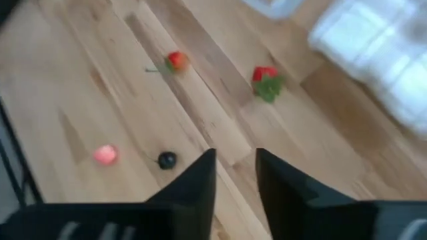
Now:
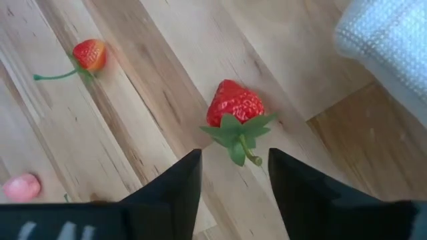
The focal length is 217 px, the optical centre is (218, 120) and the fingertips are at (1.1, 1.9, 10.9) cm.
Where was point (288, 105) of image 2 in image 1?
[289, 77]
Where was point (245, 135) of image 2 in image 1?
[272, 87]
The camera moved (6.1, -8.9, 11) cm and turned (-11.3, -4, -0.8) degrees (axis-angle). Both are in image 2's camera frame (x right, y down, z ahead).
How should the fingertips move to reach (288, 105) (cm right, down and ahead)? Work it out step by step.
In image 1: (289, 77)
Lens distortion: small
Without the rotation = (289, 77) rotated by (11.3, 4, 0.8) degrees = (312, 29)
Parallax in y = 29 - 105 = -76 px
Pixels from centre = 29 - 120 = -91 px
Depth = (focal length · move down - pixels from centre · move ahead) / parallax = (217 · (-8.9) - (-91) · 11) / (-76) = (-1931.3 - (-1001)) / (-76) = -930.3 / (-76) = 12.2 cm
Right of the camera = (x - centre x) · depth / focal length = (288 - 218) · 12.2 / 217 = 3.9 cm
Down from the camera = (y - centre y) · depth / focal length = (105 - 120) · 12.2 / 217 = -0.8 cm
From the fingertips = (right, down, depth) - fingertips = (3.9, -0.8, 12.2) - (1.1, 1.9, 10.9) = (2.8, -2.7, 1.3) cm
Is that point where the fingertips would close? no
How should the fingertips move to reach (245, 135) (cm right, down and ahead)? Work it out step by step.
In image 1: (272, 87)
Lens distortion: small
Without the rotation = (272, 87) rotated by (11.3, 4, 0.8) degrees = (293, 41)
Parallax in y = 41 - 135 = -94 px
Pixels from centre = 41 - 120 = -79 px
Depth = (focal length · move down - pixels from centre · move ahead) / parallax = (217 · (-8.9) - (-79) · 11) / (-94) = (-1931.3 - (-869)) / (-94) = -1062.3 / (-94) = 11.3 cm
Right of the camera = (x - centre x) · depth / focal length = (245 - 218) · 11.3 / 217 = 1.4 cm
Down from the camera = (y - centre y) · depth / focal length = (135 - 120) · 11.3 / 217 = 0.8 cm
From the fingertips = (right, down, depth) - fingertips = (1.4, 0.8, 11.3) - (1.1, 1.9, 10.9) = (0.3, -1.1, 0.4) cm
Is that point where the fingertips would close? maybe
